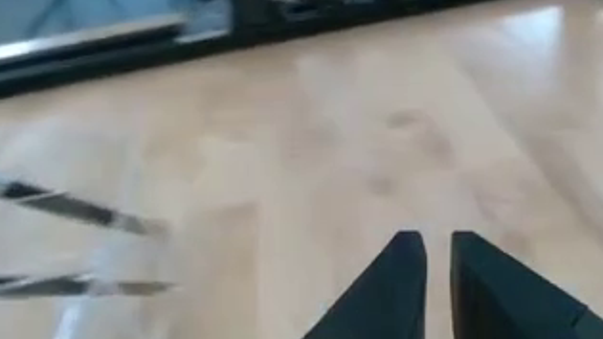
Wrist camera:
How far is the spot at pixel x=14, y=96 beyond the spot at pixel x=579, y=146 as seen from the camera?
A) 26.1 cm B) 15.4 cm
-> A)
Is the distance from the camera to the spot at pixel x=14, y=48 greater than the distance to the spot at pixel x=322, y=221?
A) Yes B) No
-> A)
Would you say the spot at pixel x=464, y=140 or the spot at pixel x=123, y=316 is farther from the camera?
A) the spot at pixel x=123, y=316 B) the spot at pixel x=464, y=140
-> B)
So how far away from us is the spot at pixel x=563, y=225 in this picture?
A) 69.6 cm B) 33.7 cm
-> B)
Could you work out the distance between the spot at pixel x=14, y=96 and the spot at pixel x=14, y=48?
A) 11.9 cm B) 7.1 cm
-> A)
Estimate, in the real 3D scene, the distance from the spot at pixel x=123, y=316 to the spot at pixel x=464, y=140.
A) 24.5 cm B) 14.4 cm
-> A)
